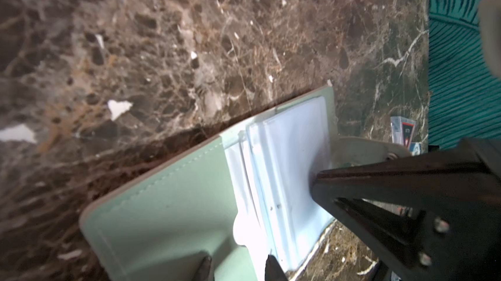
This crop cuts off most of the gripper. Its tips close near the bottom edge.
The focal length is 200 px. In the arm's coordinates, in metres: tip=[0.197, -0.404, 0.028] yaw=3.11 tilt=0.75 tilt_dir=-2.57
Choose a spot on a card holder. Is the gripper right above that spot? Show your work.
Card holder: pixel (159, 212)
Where the gripper would land: (223, 257)
Offset right in the picture: about -0.031 m
Offset up in the picture: about 0.029 m
Picture right, in the arm's axes = (cos(yaw), sin(yaw)) = (cos(3.11), sin(3.11)) = (-1.000, 0.032)
Picture up, in the arm's axes = (-sin(yaw), cos(yaw)) = (-0.032, -1.000)
Move = offset right * picture right + offset up * picture up = -0.031 * (-1.000, 0.032) + 0.029 * (-0.032, -1.000) = (0.030, -0.030) m
Goal = tip + move = (0.197, -0.404) + (0.030, -0.030) = (0.227, -0.434) m
Length of the move = sqrt(0.030^2 + (-0.030)^2) = 0.042 m
Lined up (within 0.02 m)? 0.042 >= 0.02, so no
